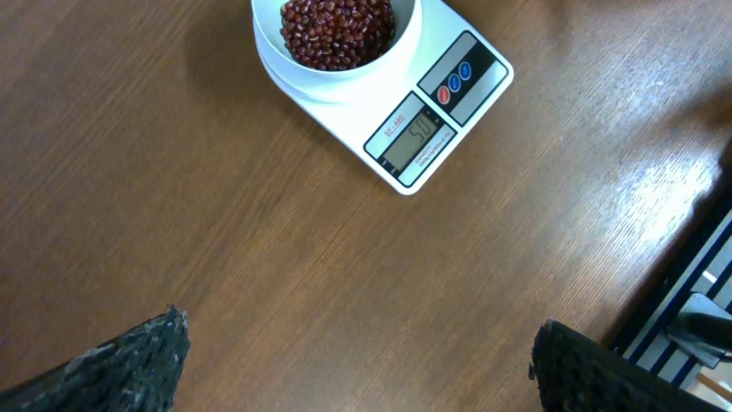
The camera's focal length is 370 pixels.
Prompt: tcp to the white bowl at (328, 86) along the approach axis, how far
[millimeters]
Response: 252 millimetres

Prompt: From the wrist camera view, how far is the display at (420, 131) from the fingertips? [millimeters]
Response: 259 millimetres

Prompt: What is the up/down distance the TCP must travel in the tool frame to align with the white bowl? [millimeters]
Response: Up: 26 millimetres

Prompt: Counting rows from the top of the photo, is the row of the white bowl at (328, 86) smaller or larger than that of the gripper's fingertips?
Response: Smaller

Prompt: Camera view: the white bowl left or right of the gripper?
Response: Left

